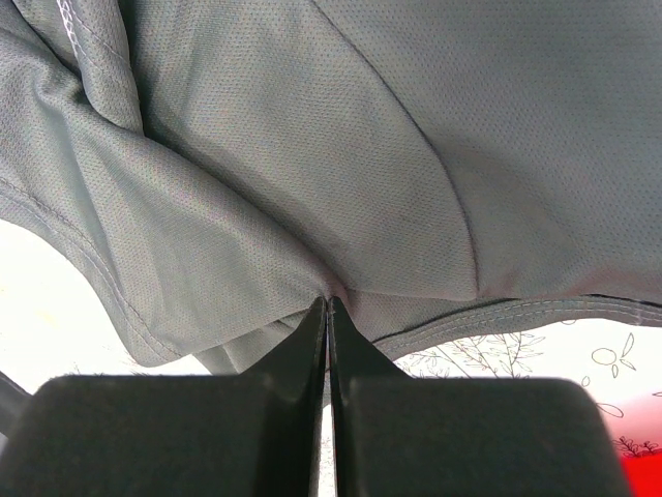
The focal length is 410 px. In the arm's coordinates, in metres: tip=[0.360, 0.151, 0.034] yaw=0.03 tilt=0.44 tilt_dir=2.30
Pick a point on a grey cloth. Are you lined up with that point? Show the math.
Grey cloth: pixel (310, 186)
Spot straight below the gripper: (334, 291)
Error right in the image ~ -0.010 m
Error up in the image ~ 0.040 m
Image right, in the arm's axes = (cos(yaw), sin(yaw)) = (cos(0.03), sin(0.03)) = (1.000, 0.030)
Image up, in the arm's axes = (-sin(yaw), cos(yaw)) = (-0.030, 1.000)
Move = error right * image right + error up * image up = -0.010 * (1.000, 0.030) + 0.040 * (-0.030, 1.000) = (-0.011, 0.040) m
Goal = tip + move = (0.360, 0.151) + (-0.011, 0.040) = (0.349, 0.191) m
Distance to move = sqrt((-0.011)**2 + 0.040**2) = 0.041 m
Lined up (within 0.02 m)? 0.041 >= 0.02, so no
